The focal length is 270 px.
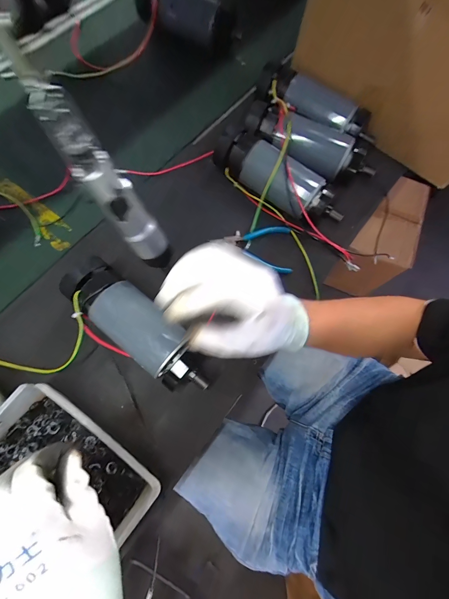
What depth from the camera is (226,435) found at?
52.1cm

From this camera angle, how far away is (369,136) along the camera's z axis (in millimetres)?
497

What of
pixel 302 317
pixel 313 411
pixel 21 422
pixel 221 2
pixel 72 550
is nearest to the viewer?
pixel 72 550

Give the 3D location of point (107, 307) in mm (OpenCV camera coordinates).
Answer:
(-151, 10, 352)

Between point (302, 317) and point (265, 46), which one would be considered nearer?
point (302, 317)

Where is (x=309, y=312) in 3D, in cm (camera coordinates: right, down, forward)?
(9.9, 1.5, 31.8)

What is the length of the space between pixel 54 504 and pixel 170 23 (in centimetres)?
98.3

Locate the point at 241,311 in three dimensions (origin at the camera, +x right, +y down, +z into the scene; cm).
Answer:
(1.4, 0.9, 21.9)

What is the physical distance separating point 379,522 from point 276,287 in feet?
1.097

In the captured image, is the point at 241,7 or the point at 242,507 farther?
the point at 241,7

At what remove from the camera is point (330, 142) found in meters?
0.466

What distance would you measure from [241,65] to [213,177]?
0.368 meters

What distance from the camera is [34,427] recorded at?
0.349 meters

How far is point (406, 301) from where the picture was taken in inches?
15.06

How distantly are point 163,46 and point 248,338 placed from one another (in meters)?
0.898

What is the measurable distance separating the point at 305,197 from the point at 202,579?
44.61 inches

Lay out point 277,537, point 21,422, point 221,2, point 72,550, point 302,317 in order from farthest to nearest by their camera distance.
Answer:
point 221,2, point 277,537, point 21,422, point 302,317, point 72,550

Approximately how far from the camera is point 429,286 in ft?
5.146

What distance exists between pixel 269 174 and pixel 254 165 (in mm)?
29

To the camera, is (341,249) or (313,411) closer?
(341,249)

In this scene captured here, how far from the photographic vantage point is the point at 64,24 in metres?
0.597

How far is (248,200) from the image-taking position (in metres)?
0.486

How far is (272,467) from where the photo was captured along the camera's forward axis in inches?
19.32
